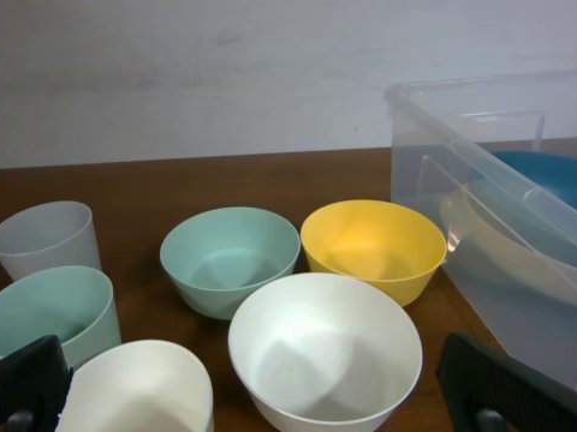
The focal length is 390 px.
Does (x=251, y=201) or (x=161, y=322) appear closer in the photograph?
(x=161, y=322)

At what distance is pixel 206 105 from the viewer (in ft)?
1.882

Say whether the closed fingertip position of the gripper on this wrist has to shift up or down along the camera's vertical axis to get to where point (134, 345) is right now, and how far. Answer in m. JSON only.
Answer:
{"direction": "down", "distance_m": 0.041}

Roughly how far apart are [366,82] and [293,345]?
0.420 meters

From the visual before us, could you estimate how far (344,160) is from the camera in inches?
23.14

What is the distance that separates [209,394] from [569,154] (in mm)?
484

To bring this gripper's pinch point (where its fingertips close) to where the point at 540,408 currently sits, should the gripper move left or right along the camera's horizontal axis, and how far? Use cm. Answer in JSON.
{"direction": "right", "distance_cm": 5.0}

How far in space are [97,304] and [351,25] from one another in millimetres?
471

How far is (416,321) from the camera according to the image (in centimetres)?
32.1

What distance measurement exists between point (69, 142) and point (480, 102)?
57.2 cm

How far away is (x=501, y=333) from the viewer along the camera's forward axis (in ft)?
0.999

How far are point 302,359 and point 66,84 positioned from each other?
520 millimetres

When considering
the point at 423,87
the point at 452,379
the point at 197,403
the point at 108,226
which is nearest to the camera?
the point at 452,379

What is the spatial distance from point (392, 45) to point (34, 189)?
54.9 cm

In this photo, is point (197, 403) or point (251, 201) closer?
point (197, 403)

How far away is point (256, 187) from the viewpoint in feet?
1.708

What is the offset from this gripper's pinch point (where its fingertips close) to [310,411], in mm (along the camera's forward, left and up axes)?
(154, -22, -90)

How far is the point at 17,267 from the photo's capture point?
265 millimetres

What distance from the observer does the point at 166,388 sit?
232 millimetres

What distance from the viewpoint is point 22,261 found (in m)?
0.262

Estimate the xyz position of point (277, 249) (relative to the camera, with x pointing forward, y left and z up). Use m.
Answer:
(0.372, 0.012, -0.031)

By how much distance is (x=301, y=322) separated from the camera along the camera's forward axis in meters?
0.291

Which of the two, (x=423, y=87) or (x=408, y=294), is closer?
(x=408, y=294)

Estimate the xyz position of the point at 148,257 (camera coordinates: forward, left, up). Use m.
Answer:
(0.396, 0.146, -0.043)

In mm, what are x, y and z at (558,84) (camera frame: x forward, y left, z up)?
(431, -283, 139)

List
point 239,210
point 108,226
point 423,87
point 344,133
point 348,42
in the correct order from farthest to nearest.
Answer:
1. point 344,133
2. point 348,42
3. point 108,226
4. point 423,87
5. point 239,210

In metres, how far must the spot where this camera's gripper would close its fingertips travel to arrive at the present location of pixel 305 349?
0.200
